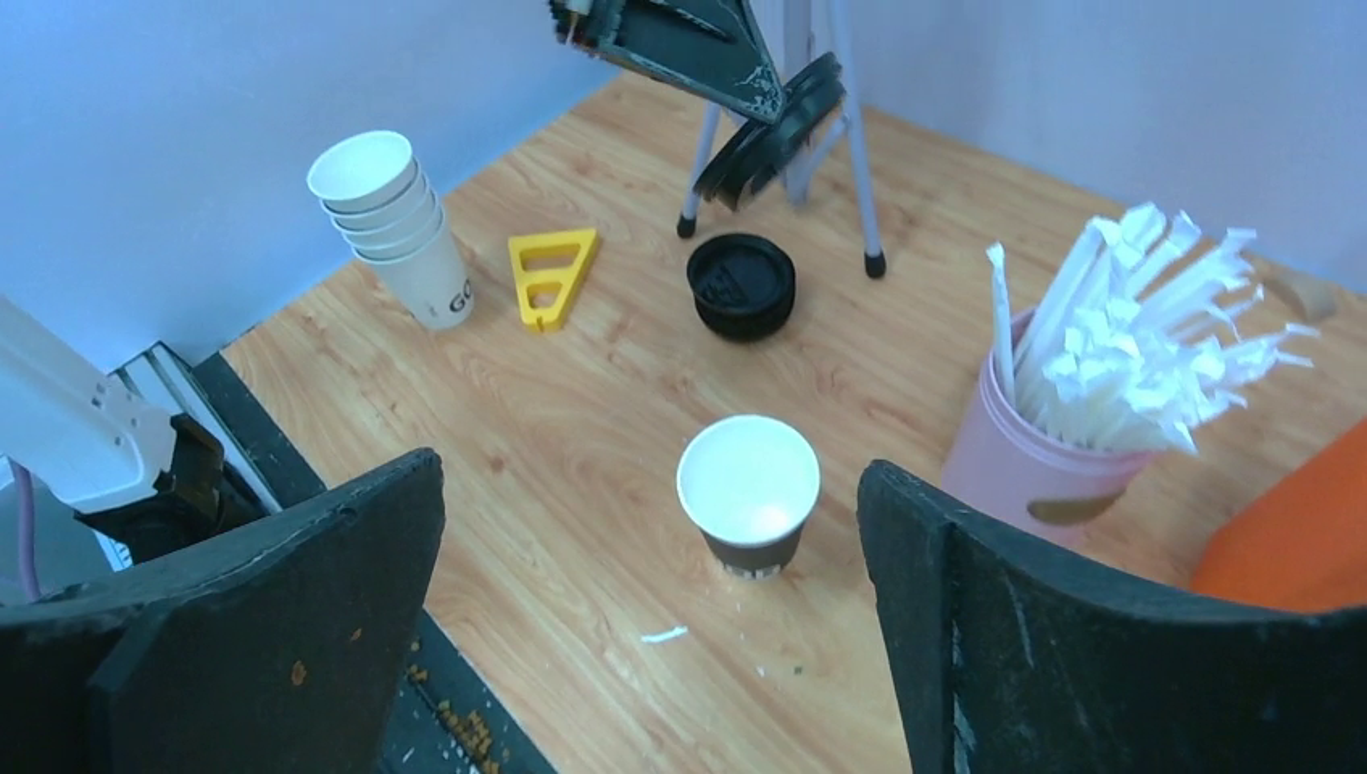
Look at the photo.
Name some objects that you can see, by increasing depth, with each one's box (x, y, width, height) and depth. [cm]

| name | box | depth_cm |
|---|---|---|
| white wrapped straw | [1008, 203, 309, 252] | 31.2 |
| orange container | [1191, 419, 176, 194] | 34.2 |
| white wrapped straw | [987, 243, 29, 165] | 37.4 |
| pink cup | [940, 355, 214, 192] | 42.1 |
| white paper cup | [675, 414, 146, 165] | 46.9 |
| stack of paper cups | [308, 131, 164, 198] | 54.3 |
| white paper cup | [306, 131, 113, 82] | 57.4 |
| white paper cup | [321, 171, 114, 61] | 57.4 |
| white paper cup | [339, 192, 101, 58] | 58.9 |
| white paper cup | [348, 203, 100, 58] | 60.8 |
| white paper cup | [358, 226, 116, 105] | 63.8 |
| yellow triangular plastic part | [508, 229, 92, 103] | 70.0 |

